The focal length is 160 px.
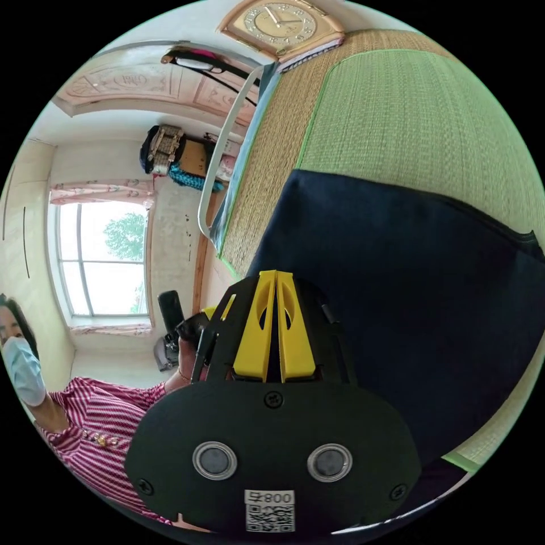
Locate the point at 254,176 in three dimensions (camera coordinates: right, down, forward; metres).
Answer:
(-0.077, -0.374, 0.522)

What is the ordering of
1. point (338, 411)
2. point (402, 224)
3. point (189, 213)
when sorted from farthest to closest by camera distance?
1. point (189, 213)
2. point (402, 224)
3. point (338, 411)

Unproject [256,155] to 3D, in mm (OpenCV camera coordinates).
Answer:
(-75, -481, 522)

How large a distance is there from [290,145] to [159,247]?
3547 mm

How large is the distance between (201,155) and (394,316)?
112.96 inches

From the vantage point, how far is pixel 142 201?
2.21m

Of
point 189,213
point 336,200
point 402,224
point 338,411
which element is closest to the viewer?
point 338,411

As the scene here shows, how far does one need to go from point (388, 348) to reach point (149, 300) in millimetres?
4354

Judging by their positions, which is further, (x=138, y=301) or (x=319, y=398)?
(x=138, y=301)

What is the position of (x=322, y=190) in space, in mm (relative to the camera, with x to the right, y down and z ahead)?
(76, -142, 232)

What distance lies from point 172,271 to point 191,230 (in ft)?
3.34

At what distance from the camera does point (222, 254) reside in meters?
0.68

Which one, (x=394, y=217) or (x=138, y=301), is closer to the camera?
(x=394, y=217)

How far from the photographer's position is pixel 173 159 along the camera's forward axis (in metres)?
1.57

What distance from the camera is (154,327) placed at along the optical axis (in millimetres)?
3353

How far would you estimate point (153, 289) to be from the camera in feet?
10.07

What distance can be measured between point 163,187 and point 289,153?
3.32 metres

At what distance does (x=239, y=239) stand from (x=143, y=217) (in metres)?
3.43

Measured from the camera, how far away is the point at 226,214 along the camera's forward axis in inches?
26.06

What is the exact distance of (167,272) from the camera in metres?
3.15

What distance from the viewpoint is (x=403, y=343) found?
0.536 feet

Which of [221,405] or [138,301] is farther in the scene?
[138,301]

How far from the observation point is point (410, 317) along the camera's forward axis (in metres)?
0.16
